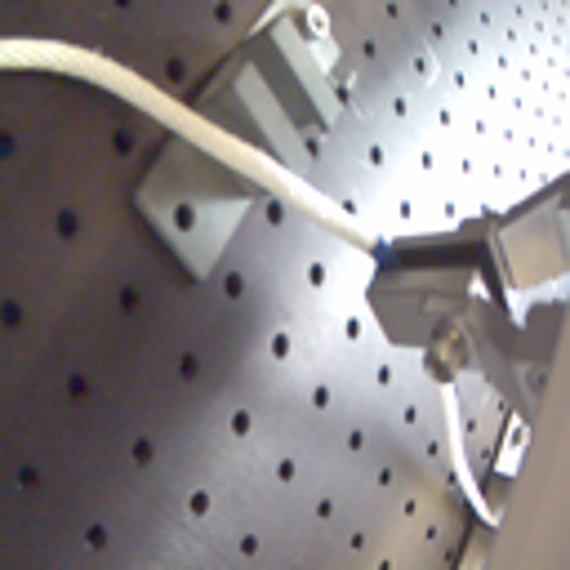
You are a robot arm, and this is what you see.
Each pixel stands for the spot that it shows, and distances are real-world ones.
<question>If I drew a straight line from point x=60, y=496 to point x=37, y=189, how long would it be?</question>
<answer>My estimate is 6.5 centimeters.</answer>
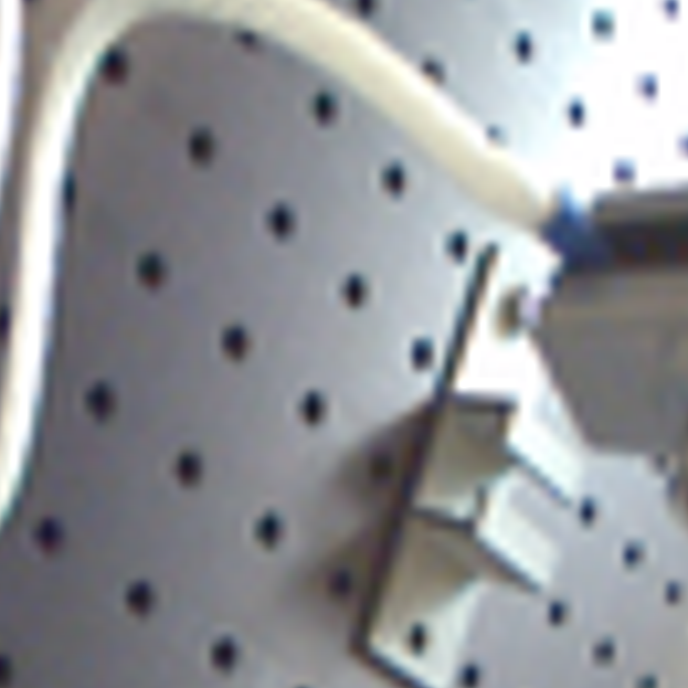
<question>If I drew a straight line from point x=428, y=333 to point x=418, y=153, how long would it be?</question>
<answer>My estimate is 3.5 centimeters.</answer>
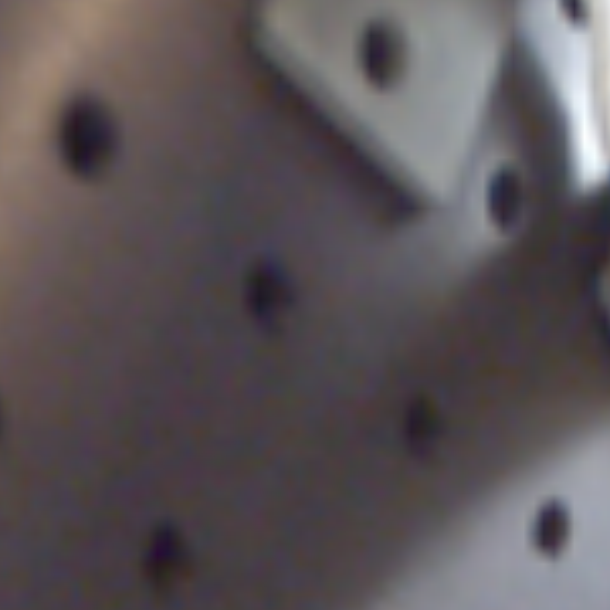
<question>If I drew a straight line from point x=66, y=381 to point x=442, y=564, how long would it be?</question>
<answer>My estimate is 5.1 centimeters.</answer>
